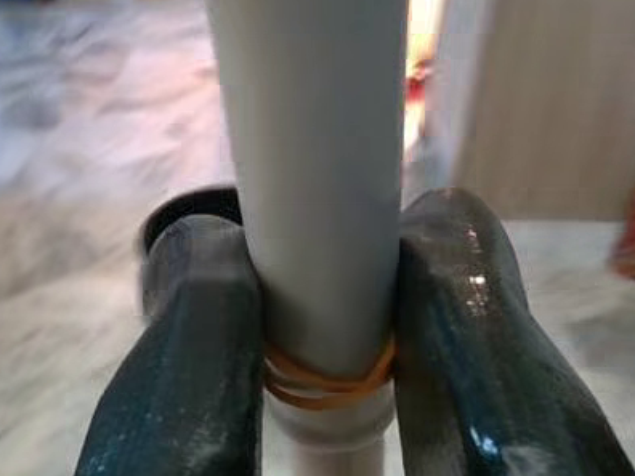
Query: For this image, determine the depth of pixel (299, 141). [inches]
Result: 2.8 inches
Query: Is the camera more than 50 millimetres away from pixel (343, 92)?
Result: yes
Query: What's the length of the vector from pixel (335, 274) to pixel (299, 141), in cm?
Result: 1.8 centimetres
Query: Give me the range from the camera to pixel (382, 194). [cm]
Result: 8.1 centimetres
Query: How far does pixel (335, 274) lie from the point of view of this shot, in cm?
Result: 8.1 centimetres
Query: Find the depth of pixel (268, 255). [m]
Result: 0.079 metres
